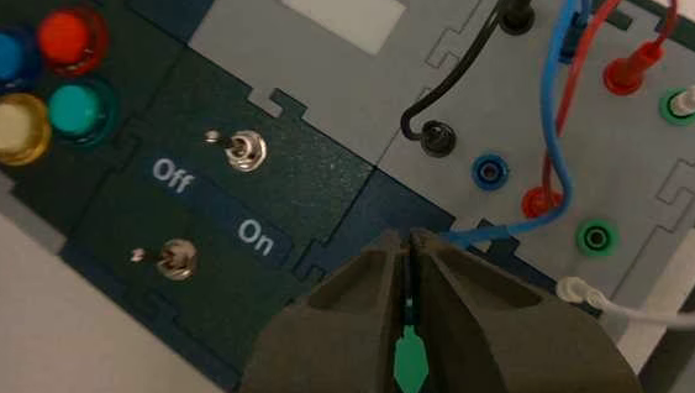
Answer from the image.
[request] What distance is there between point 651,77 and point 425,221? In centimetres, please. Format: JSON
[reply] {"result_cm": 10.0}
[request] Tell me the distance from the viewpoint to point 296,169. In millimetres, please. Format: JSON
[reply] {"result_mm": 215}
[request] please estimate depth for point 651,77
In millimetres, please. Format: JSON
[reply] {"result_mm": 185}
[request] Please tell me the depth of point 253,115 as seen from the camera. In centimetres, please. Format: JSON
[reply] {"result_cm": 22.0}
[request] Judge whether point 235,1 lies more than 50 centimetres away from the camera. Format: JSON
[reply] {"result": false}
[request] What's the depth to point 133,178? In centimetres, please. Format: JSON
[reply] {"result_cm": 23.1}
